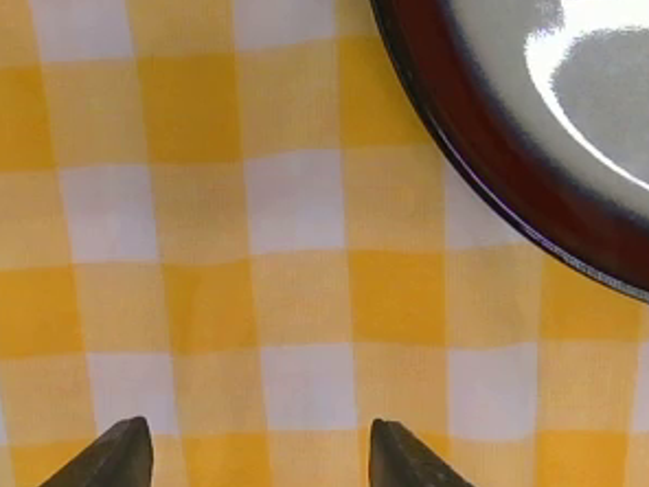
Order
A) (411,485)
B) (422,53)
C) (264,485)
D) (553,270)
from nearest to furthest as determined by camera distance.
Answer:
(411,485)
(422,53)
(553,270)
(264,485)

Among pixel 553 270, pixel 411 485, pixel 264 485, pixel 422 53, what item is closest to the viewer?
pixel 411 485

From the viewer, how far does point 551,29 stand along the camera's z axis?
0.637 ft

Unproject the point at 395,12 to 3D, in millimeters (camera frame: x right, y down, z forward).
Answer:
(14, -48, 187)

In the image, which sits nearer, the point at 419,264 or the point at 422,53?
the point at 422,53

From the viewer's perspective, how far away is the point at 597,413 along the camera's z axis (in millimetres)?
224

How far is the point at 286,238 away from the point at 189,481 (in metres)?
0.078

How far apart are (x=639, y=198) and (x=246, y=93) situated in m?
0.093

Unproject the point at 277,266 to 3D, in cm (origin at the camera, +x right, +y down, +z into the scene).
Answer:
(-1.2, 0.6, 21.7)

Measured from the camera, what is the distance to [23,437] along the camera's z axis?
0.767ft

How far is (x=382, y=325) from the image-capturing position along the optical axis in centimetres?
22.0

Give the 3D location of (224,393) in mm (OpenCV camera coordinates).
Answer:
(-27, 41, 229)

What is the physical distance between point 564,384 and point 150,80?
12.8 centimetres

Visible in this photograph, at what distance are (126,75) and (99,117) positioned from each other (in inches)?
0.47

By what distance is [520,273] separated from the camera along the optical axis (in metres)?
0.214

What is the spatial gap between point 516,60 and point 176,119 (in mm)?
78

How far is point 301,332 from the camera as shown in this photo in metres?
0.222

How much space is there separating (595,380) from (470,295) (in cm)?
4.0

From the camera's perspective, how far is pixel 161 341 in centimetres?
22.5

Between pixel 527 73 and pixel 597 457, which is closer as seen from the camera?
pixel 527 73

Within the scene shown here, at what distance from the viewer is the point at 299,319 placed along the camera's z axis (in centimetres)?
22.1

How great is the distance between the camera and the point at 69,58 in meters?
0.205
